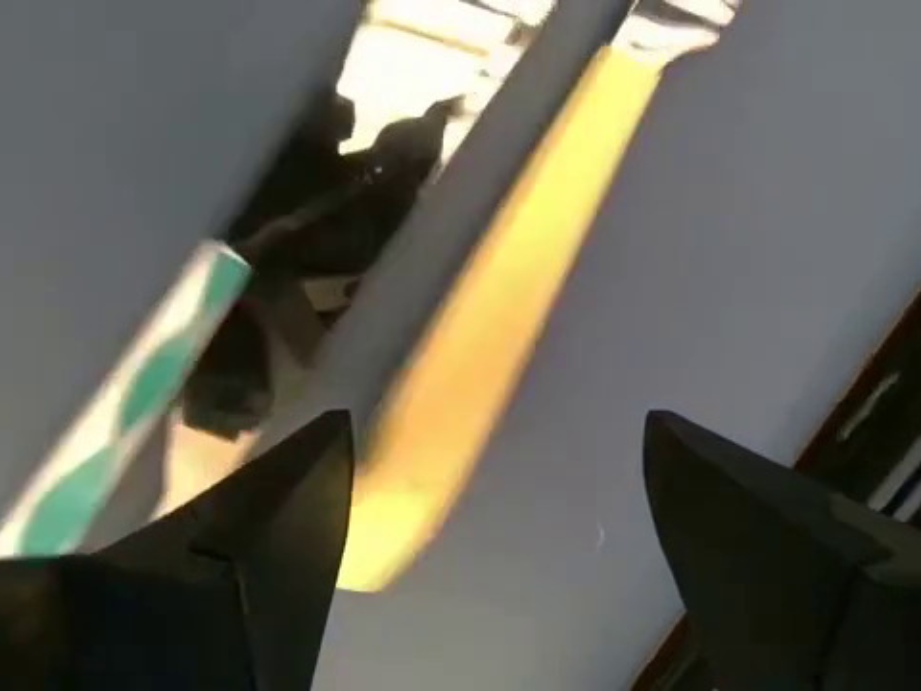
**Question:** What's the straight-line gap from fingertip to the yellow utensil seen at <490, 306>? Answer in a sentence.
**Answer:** The gap between the jaw tips and the yellow utensil seen at <490, 306> is about 0.026 meters.

